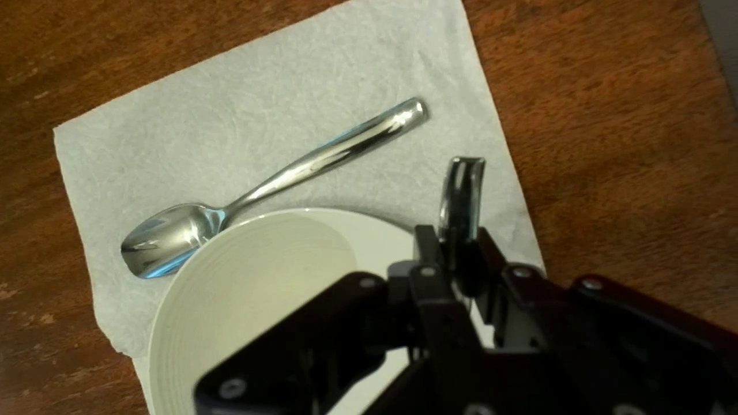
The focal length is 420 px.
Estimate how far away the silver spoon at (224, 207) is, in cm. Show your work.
Physical span: about 18.3 cm
Edge pixels: (127, 266), (380, 114)
Span in pixels = sqrt((380 - 127)^2 + (266 - 114)^2) = 295 px
Depth = focal length * physical span / span in pixels = 420 * 18.3 / 295 = 26.1 cm
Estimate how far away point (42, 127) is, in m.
0.292
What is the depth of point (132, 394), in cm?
30.0
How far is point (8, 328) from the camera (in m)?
0.314
